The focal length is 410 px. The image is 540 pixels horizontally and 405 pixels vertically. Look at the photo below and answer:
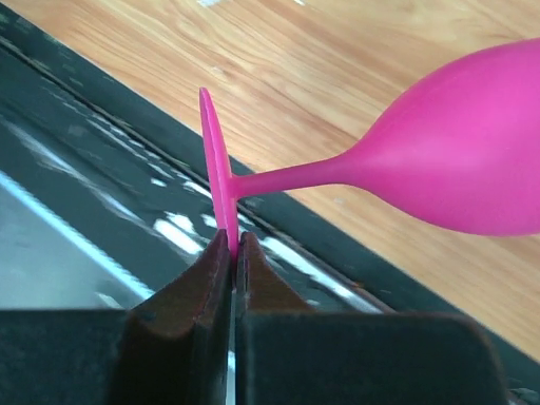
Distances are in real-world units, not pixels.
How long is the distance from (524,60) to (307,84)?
0.644ft

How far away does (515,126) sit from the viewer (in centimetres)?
13.9

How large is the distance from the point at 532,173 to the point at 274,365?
0.457 feet

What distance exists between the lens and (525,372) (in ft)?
1.054

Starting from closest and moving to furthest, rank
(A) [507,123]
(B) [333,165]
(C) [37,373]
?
(C) [37,373]
(A) [507,123]
(B) [333,165]

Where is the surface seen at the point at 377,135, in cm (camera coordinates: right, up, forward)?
(4.1, 2.6, 15.7)

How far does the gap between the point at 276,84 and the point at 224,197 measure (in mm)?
206

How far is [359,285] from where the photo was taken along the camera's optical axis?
1.142 feet

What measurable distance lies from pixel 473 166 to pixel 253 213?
0.772ft

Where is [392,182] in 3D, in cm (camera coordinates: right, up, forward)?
(4.6, 0.7, 15.4)

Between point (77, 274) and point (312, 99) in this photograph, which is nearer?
point (312, 99)

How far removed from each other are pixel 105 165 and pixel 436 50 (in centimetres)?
30.4

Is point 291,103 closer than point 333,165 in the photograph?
No

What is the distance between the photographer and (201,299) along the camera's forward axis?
0.281 feet

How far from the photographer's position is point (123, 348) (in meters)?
0.034

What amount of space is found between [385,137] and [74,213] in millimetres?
350

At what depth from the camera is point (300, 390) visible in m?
0.030

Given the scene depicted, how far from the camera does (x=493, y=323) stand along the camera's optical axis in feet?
1.056

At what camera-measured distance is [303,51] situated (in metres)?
0.325

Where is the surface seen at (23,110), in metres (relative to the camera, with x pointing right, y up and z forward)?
(-0.252, 0.094, 0.405)

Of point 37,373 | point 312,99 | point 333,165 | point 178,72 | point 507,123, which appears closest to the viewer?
point 37,373

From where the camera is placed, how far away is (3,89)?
407 mm

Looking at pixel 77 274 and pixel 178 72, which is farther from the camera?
pixel 77 274
